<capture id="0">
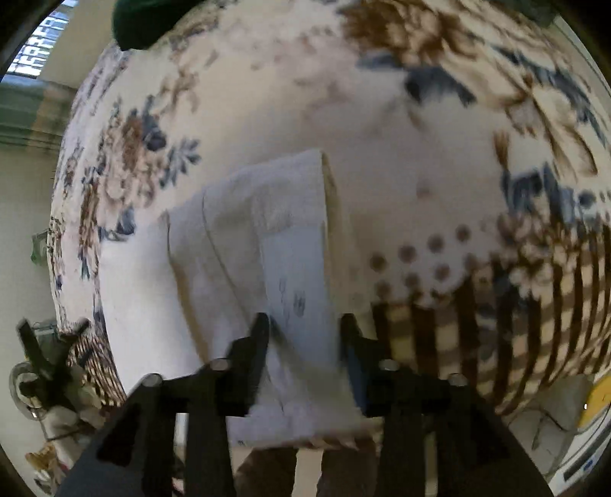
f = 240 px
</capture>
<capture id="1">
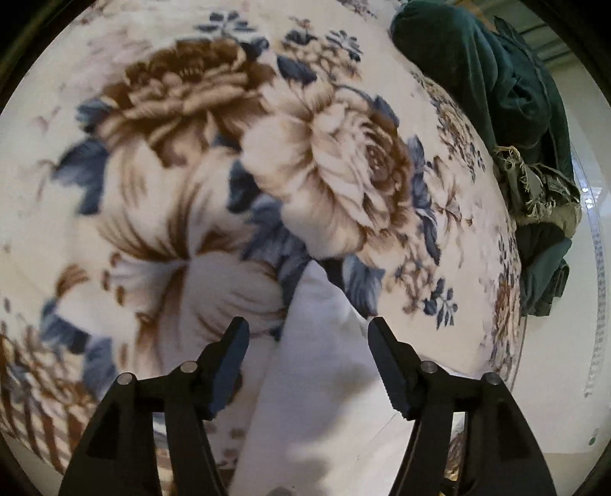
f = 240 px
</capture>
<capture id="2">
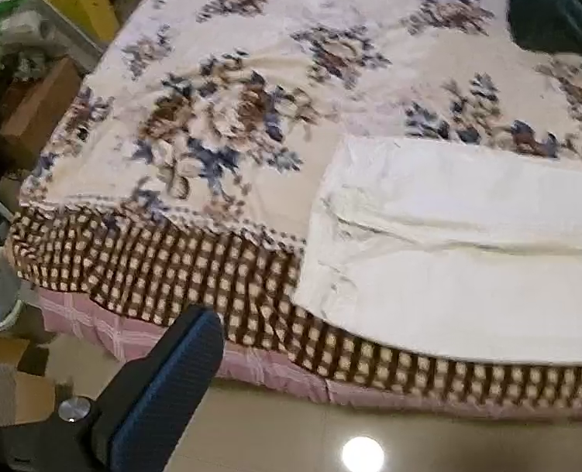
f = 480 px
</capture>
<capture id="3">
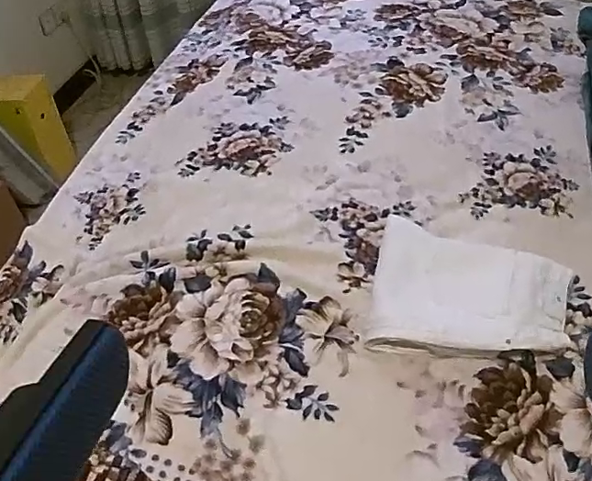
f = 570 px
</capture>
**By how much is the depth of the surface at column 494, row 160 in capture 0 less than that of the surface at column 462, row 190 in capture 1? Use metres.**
0.140 meters.

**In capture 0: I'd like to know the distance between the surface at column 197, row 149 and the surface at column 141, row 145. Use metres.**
About 0.153 meters.

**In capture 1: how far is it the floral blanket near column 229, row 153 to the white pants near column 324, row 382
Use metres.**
About 0.171 meters.

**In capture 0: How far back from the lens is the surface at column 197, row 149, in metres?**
About 0.227 meters.

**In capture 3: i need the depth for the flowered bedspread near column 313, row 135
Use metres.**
About 0.993 meters.

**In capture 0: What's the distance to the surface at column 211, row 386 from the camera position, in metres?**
About 0.068 meters.

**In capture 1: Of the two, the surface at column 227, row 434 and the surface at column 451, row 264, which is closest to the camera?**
The surface at column 227, row 434.

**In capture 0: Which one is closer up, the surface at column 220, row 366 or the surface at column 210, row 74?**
The surface at column 220, row 366.

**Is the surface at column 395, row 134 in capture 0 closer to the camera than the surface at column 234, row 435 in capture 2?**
Yes.

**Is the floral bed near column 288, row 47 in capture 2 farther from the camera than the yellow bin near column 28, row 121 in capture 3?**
No.

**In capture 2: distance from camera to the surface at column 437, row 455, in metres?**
About 0.855 meters.

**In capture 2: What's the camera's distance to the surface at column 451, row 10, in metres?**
About 0.882 meters.

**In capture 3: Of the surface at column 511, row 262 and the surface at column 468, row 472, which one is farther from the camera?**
The surface at column 511, row 262.

